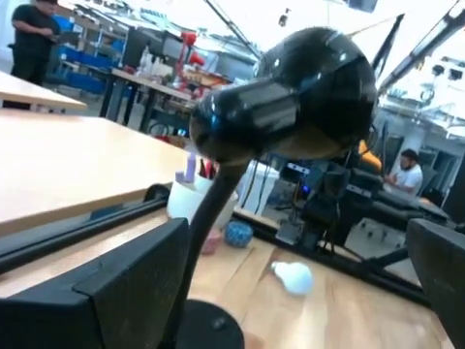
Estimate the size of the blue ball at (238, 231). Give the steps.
Actual size ≈ 6.4 cm
Edges: (232, 247), (243, 221)
Size in the image = √((243 - 232)² + (247 - 221)²) = 28 px
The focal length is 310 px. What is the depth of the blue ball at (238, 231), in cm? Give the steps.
Depth = focal length · actual size / size in the image = 310 · 6.4 / 28 = 70.9 cm
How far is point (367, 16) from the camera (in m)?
3.720
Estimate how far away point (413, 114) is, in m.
5.014
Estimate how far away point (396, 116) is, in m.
5.052
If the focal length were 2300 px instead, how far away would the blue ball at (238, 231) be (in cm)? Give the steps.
Depth = focal length · actual size / size in the image = 2300 · 6.4 / 28 = 525.7 cm
